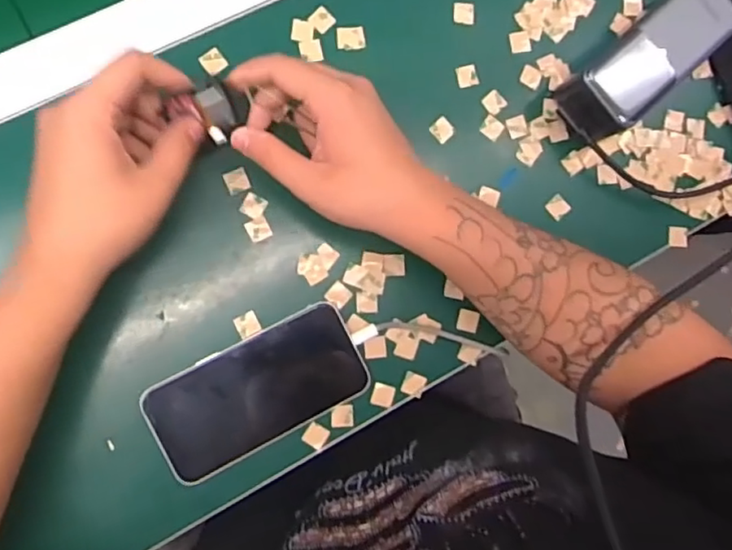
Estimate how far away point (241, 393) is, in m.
0.415
